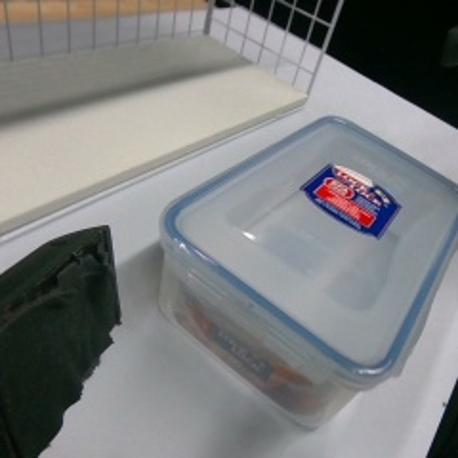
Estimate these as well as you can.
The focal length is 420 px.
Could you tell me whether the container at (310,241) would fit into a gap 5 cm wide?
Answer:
No.
